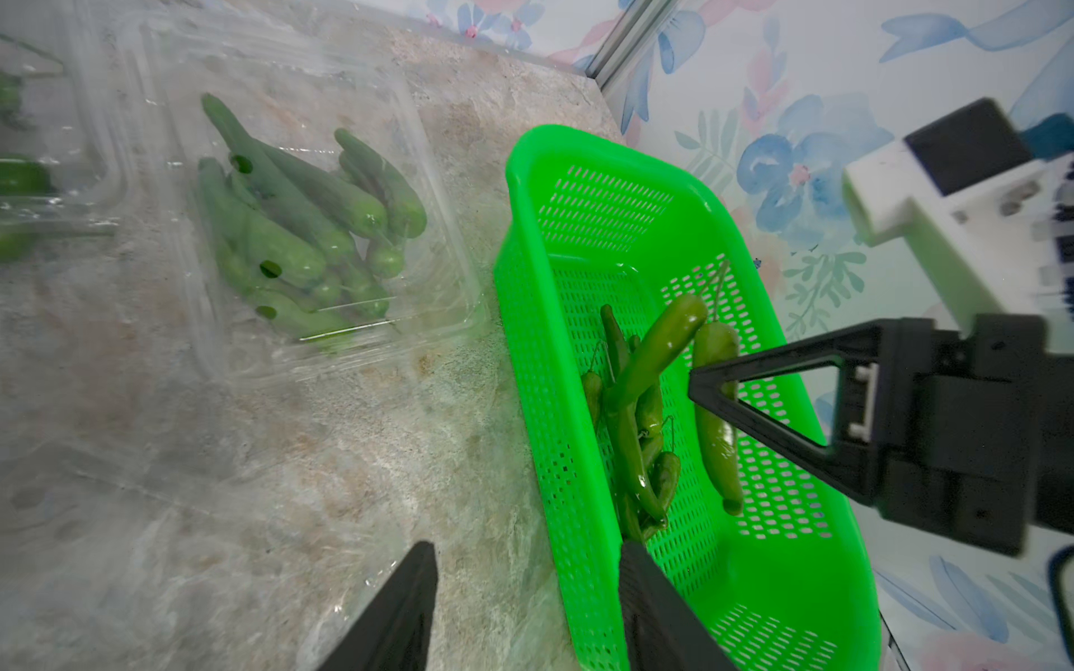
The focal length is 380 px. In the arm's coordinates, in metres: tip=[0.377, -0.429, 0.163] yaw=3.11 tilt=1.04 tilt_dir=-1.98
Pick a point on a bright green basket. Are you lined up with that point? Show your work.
Bright green basket: pixel (621, 234)
Spot straight below the gripper: (388, 547)
Gap right in the picture ≈ 0.173 m
Gap up in the picture ≈ 0.254 m
Picture right, in the arm's axes = (cos(yaw), sin(yaw)) = (cos(3.11), sin(3.11)) = (-1.000, 0.032)
Picture up, in the arm's axes = (-sin(yaw), cos(yaw)) = (-0.032, -1.000)
Move = gap right * picture right + gap up * picture up = 0.173 * (-1.000, 0.032) + 0.254 * (-0.032, -1.000) = (-0.181, -0.248) m
Target = tip + move = (0.377, -0.429) + (-0.181, -0.248) = (0.196, -0.677) m
Distance to move = sqrt((-0.181)^2 + (-0.248)^2) = 0.307 m
Lined up (within 0.02 m)? 0.307 >= 0.02, so no
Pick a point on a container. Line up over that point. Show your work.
Container: pixel (296, 91)
Spot straight below the gripper: (388, 547)
Gap right in the picture ≈ -0.106 m
Gap up in the picture ≈ 0.267 m
Picture right, in the arm's axes = (cos(yaw), sin(yaw)) = (cos(3.11), sin(3.11)) = (-1.000, 0.032)
Picture up, in the arm's axes = (-sin(yaw), cos(yaw)) = (-0.032, -1.000)
Move = gap right * picture right + gap up * picture up = -0.106 * (-1.000, 0.032) + 0.267 * (-0.032, -1.000) = (0.097, -0.270) m
Target = tip + move = (0.377, -0.429) + (0.097, -0.270) = (0.474, -0.699) m
Distance to move = sqrt(0.097^2 + (-0.270)^2) = 0.287 m
Already lined up (within 0.02 m)? 0.287 >= 0.02, so no
